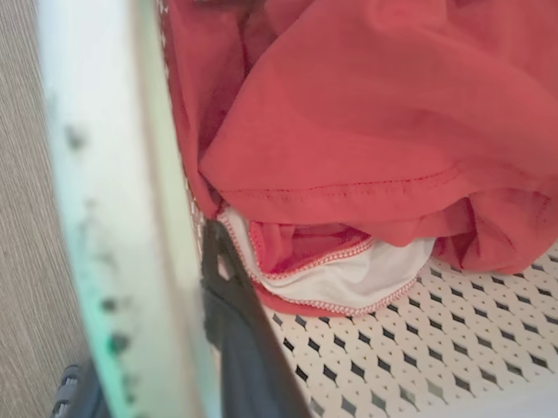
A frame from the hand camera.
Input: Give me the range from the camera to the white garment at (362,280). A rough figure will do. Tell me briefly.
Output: Its depth is about 0.18 m.
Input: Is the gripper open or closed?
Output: Open
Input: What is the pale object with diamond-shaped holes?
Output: It is a plastic basket.
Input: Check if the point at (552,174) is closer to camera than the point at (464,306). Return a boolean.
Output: true
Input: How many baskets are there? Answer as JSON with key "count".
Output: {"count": 1}
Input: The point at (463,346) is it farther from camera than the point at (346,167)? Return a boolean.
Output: true
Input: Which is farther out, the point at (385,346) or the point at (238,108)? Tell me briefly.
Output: The point at (385,346) is the farther one.
